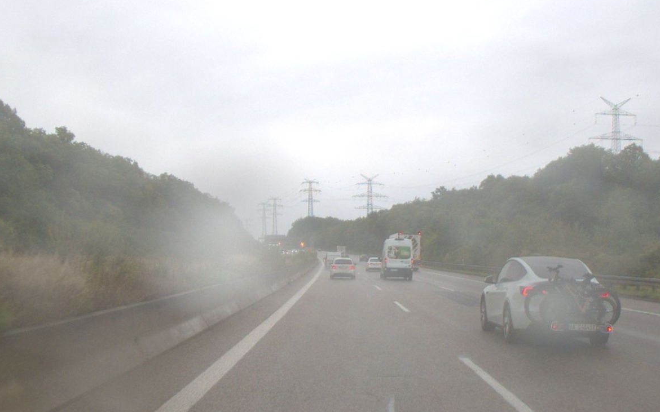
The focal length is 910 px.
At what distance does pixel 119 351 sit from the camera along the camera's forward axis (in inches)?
458

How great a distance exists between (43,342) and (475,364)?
22.7ft

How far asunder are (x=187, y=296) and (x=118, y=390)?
6657 millimetres

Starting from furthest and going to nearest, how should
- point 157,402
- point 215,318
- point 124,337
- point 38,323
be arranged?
point 215,318 → point 124,337 → point 157,402 → point 38,323

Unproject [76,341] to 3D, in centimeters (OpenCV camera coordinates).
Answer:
(-278, 142, 1005)

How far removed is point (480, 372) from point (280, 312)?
1377cm

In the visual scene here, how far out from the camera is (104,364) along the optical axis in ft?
35.0

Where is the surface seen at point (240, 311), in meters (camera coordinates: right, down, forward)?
(-2.35, 2.65, 23.89)

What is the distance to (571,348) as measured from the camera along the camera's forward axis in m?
14.5

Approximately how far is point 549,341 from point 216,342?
5.98 m

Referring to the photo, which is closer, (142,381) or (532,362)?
(142,381)

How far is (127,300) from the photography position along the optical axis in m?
13.1

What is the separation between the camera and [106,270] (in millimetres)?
14347

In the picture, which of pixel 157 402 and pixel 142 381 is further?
pixel 142 381

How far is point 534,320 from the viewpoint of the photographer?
15173 mm

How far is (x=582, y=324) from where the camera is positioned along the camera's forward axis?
572 inches

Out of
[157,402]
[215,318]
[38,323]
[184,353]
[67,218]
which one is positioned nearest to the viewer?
[38,323]

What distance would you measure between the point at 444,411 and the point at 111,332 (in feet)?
14.4

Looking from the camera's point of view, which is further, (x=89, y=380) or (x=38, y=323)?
(x=89, y=380)

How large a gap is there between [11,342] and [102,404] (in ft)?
5.09

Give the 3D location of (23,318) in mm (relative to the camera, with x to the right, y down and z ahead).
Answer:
(-2849, 999, 8555)

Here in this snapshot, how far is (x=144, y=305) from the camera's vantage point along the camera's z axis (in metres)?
13.5

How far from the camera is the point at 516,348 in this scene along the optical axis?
15.1 meters
